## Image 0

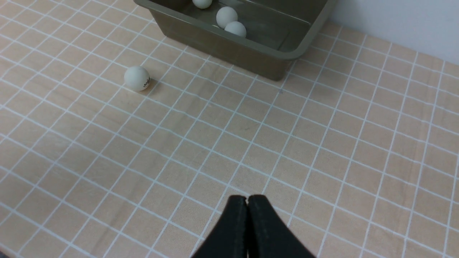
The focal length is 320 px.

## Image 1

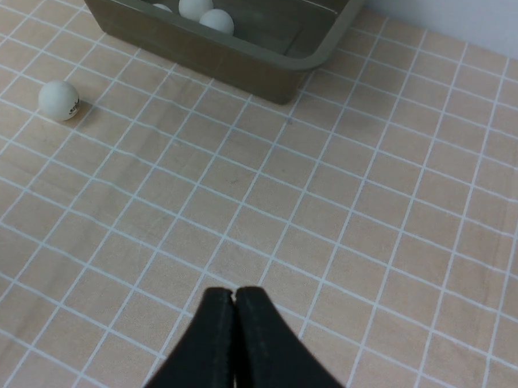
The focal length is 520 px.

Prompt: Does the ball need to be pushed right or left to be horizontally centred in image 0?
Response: right

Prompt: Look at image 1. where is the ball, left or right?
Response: left

